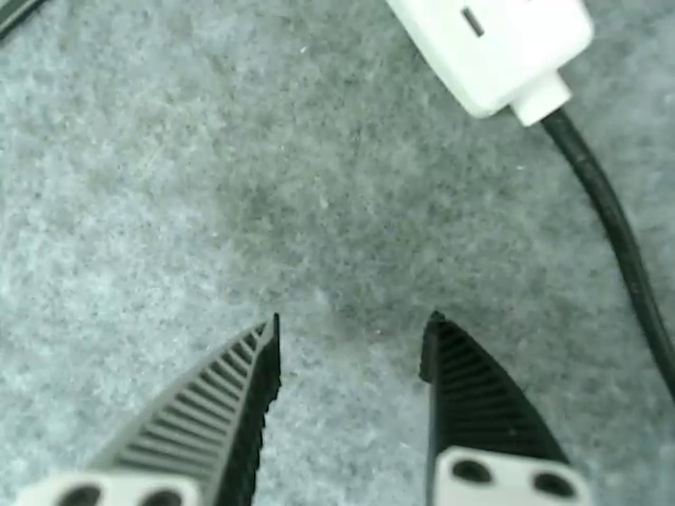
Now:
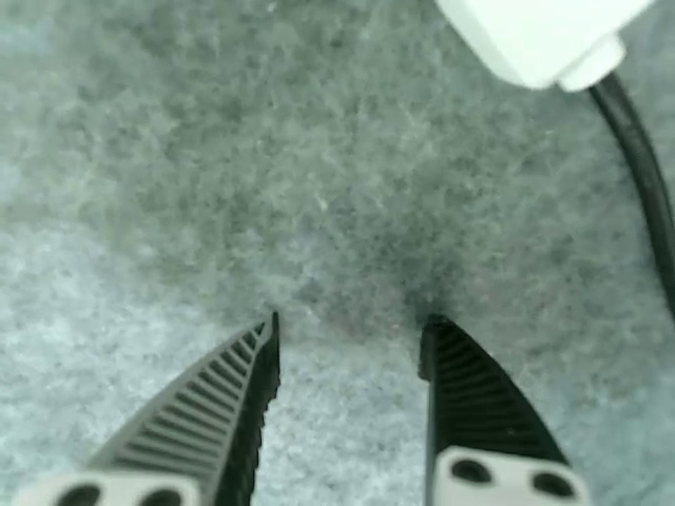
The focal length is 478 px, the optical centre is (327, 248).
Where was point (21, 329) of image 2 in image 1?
[78, 279]
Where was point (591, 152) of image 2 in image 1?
[559, 191]
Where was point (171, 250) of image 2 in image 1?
[203, 227]
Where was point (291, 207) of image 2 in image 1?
[300, 203]
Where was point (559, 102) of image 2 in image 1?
[528, 144]
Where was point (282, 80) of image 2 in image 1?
[305, 103]
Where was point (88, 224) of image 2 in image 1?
[148, 195]
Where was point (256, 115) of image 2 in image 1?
[283, 127]
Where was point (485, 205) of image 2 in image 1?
[464, 225]
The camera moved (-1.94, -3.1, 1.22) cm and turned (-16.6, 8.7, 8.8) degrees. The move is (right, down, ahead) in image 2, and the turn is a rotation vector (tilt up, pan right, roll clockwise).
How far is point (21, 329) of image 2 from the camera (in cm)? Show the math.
Match in image 1: (78, 279)
Lens distortion: small
Corrected for the turn = (78, 279) rotated by (16.6, -8.7, -8.8) degrees = (-29, 184)
Shift in y = 184 - 329 = -145 px
Pixels from centre = 184 - 248 = -64 px
Depth = (focal length * move down - pixels from centre * move ahead) / shift = (478 * (-3.1) - (-64) * 1.22) / (-145) = (-1481.8 - (-78.08)) / (-145) = -1403.72 / (-145) = 9.7 cm
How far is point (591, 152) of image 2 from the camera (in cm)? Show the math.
Match in image 1: (559, 191)
Lens distortion: small
Corrected for the turn = (559, 191) rotated by (16.6, -8.7, -8.8) degrees = (469, 18)
Shift in y = 18 - 152 = -134 px
Pixels from centre = 18 - 248 = -230 px
Depth = (focal length * move down - pixels from centre * move ahead) / shift = (478 * (-3.1) - (-230) * 1.22) / (-134) = (-1481.8 - (-280.6)) / (-134) = -1201.2 / (-134) = 9.0 cm
